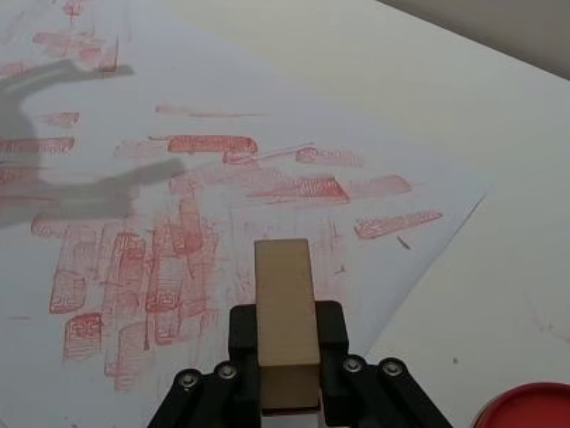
### I'd like to know the width of the stamp seen at column 286, row 309. Report lengths in cm.
Approximately 1.7 centimetres.

### Looking at this picture, how long is the stamp seen at column 286, row 309? Report lengths in cm.
Best guess, 5.0 centimetres.

